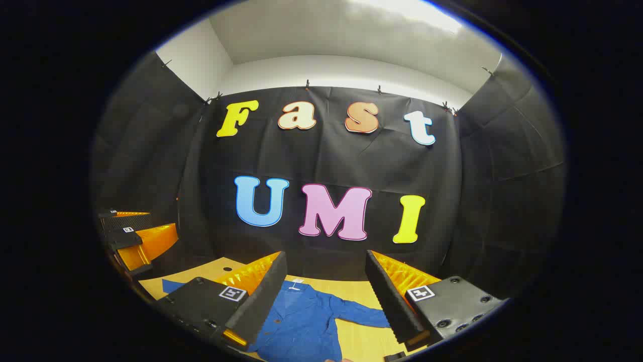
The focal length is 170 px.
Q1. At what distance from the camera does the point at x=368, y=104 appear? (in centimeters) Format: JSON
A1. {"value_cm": 87.1}

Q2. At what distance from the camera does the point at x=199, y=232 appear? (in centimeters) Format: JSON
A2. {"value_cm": 79.5}

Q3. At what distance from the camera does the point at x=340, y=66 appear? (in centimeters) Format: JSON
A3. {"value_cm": 100.8}

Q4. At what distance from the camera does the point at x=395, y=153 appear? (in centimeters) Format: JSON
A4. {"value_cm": 81.2}

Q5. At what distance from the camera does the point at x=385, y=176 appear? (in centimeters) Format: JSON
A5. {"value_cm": 80.3}

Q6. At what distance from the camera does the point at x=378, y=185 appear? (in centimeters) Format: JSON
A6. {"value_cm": 80.0}

